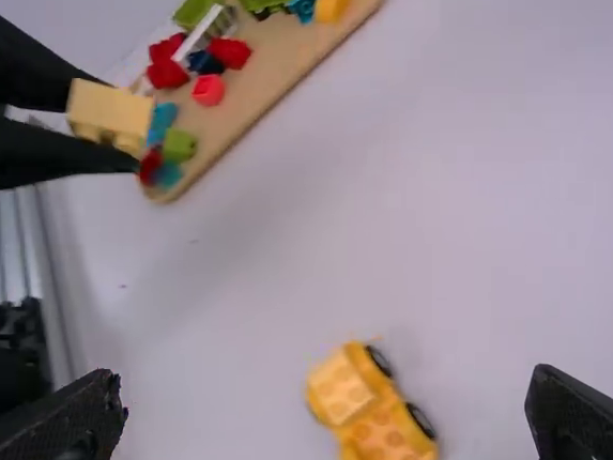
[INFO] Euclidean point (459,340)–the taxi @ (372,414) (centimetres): 7.9
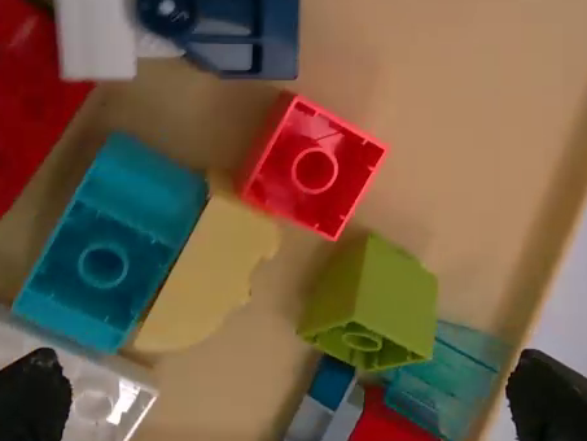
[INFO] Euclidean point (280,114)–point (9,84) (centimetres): 6.9
